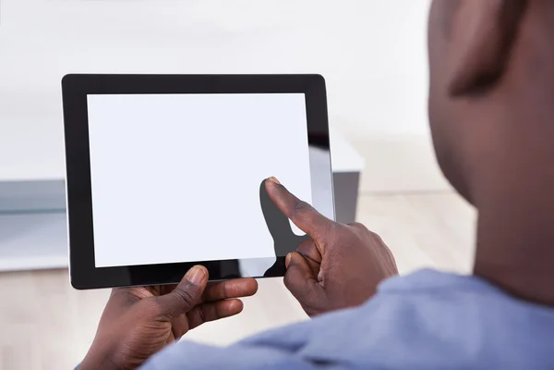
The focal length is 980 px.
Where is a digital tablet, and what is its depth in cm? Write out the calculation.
Location: (189, 174)
Opposite edges: (67, 202), (328, 141)
Apparent size = sqrt((328 - 67)^2 + (202 - 141)^2) = 268 px
Actual size ≈ 24.3 cm
Distance from the camera = focal length * actual size / apparent size = 980 * 24.3 / 268 = 88.9 cm
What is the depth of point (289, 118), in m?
0.910
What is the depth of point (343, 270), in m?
0.822
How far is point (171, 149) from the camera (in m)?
0.901
